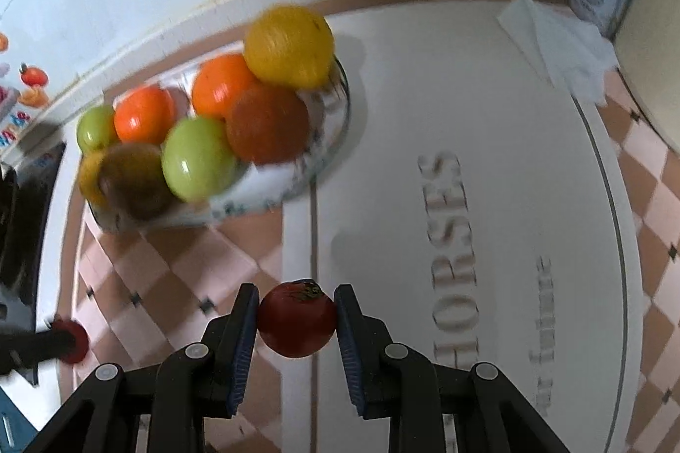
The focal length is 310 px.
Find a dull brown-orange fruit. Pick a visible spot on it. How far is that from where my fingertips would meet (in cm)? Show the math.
Where the fingertips would meet: at (297, 299), depth ≈ 12.9 cm
Dull brown-orange fruit: at (268, 127), depth ≈ 17.3 cm
Forward = object depth − fingertip depth = 17.3 − 12.9 = 4.4 cm
Right of the fingertips ≈ -1.7 cm
Down from the fingertips ≈ -8.8 cm
Total distance = √(forward² + right² + down²) = √(4.4² + (-1.7)² + (-8.8)²) = 10.0 cm
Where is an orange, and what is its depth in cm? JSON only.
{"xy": [144, 116], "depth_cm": 23.7}
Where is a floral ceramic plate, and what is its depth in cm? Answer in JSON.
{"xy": [260, 190], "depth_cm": 20.9}
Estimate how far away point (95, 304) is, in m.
0.262
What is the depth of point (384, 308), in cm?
17.2
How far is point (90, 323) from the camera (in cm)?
25.8
